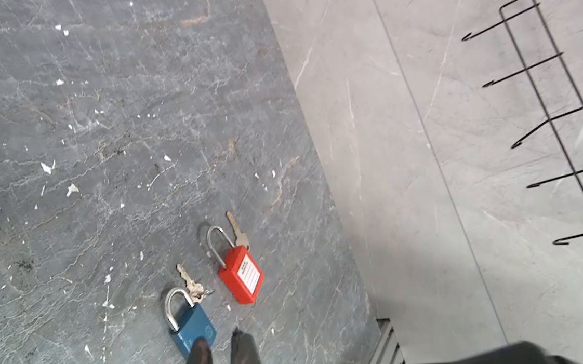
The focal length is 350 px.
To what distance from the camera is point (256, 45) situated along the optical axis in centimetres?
61.0

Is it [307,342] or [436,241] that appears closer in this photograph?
[307,342]

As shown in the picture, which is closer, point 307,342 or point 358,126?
point 307,342

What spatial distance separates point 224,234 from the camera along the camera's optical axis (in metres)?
0.39

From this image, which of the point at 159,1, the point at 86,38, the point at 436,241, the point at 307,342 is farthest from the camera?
the point at 436,241

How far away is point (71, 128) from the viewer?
265 millimetres

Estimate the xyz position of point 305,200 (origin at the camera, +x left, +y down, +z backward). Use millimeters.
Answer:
(-19, 27, -595)

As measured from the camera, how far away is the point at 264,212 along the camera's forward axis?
0.48 m

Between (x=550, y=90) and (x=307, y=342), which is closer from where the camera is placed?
(x=307, y=342)

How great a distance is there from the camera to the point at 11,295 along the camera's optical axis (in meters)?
0.20

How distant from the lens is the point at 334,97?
28.58 inches

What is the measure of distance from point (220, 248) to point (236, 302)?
5.7cm

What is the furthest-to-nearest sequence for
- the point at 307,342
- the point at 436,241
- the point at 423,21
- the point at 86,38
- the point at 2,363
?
1. the point at 436,241
2. the point at 423,21
3. the point at 307,342
4. the point at 86,38
5. the point at 2,363

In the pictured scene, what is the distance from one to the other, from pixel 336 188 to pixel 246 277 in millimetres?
406

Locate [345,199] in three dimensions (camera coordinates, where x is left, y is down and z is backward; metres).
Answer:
(-0.103, 0.030, -0.747)

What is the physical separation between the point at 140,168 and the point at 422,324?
614mm

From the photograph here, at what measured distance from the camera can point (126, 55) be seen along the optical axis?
0.34 meters

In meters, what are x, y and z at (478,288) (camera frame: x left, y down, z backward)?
(-0.307, 0.167, -0.674)

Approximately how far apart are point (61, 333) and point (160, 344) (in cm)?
8.7

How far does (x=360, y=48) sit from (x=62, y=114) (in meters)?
0.57

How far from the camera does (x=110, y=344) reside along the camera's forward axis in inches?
9.79

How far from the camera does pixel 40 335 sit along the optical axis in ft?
0.69

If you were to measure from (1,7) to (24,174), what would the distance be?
133 mm
